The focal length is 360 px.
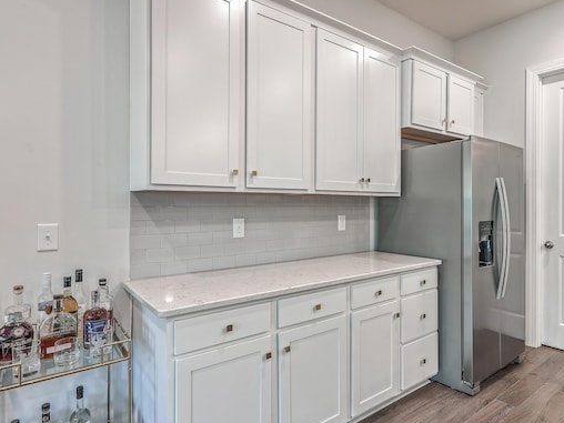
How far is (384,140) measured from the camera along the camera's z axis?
270 centimetres

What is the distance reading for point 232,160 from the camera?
1.92 m

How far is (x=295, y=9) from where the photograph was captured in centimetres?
213

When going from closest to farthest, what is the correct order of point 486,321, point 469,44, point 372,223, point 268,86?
point 268,86 < point 486,321 < point 372,223 < point 469,44

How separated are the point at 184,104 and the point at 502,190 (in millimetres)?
2306

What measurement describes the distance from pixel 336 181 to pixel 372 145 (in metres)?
0.45

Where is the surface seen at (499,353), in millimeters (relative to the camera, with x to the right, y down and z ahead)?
(1596, 1044, 2675)

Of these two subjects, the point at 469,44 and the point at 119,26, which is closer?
the point at 119,26

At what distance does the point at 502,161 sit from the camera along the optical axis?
2717 millimetres

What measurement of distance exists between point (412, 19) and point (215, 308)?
3.26 m

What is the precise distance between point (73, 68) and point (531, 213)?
12.1 feet

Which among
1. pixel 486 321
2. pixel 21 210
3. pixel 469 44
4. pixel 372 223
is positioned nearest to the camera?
pixel 21 210

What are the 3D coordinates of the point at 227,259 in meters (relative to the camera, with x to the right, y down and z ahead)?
(-0.34, 0.29, 2.24)

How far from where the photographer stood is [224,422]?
1569 mm

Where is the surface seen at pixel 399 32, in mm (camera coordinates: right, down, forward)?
(1072, -1638, 3295)

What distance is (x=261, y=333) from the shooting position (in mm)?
1682

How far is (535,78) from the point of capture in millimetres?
3287

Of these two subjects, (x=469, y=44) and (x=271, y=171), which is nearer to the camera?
(x=271, y=171)

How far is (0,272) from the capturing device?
1580mm

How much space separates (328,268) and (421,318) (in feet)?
2.55

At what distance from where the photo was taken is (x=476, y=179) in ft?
8.12

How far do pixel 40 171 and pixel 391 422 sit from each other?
233 centimetres
